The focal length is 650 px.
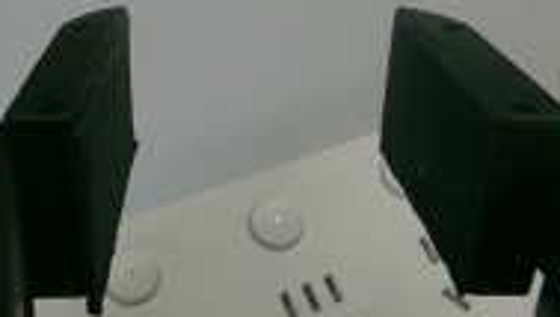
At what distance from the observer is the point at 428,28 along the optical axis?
0.104 m

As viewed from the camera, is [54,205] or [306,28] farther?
[306,28]

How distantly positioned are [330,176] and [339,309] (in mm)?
39

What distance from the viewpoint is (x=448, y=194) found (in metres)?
0.093

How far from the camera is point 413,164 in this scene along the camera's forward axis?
4.09 inches

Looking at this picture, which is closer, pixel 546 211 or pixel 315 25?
pixel 546 211

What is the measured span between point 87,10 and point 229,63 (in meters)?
0.066

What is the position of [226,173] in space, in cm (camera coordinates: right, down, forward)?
(-1.9, 0.5, 22.7)

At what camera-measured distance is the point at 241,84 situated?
0.247 meters

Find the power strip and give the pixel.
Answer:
(285, 279)

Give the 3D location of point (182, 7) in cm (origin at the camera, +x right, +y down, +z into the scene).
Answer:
(-4.1, -6.4, 26.4)

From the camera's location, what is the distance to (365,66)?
0.840ft

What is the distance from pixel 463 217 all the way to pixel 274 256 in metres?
0.095

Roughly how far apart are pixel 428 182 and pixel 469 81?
0.059 feet

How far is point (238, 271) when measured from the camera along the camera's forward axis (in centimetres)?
17.7

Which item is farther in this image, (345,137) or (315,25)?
(315,25)

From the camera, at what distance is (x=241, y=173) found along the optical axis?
0.227m

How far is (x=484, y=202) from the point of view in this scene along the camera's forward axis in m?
0.086
